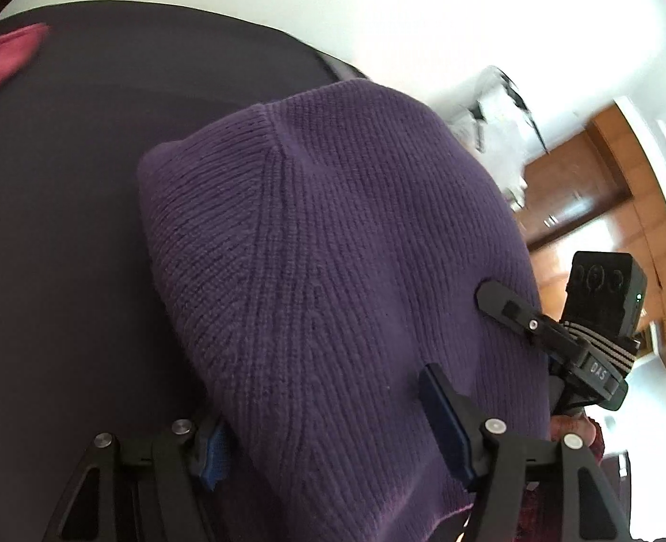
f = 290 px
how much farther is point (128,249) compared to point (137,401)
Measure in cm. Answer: 2.5 cm
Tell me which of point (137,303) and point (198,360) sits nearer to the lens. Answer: point (198,360)
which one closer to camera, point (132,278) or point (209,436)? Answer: point (209,436)
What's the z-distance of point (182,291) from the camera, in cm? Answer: 8.7 cm
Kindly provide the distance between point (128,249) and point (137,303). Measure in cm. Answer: 3.0 cm
